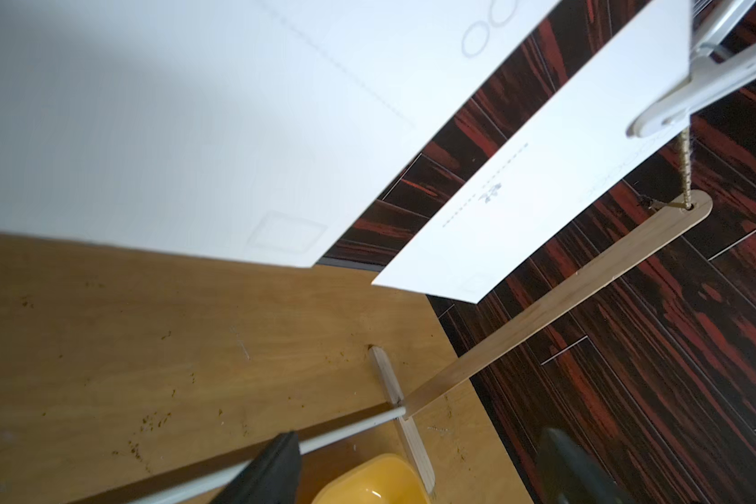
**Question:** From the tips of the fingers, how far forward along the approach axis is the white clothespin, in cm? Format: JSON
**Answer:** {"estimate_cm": 7.3}

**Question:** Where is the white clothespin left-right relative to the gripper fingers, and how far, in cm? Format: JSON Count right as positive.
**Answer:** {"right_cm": 11.5}

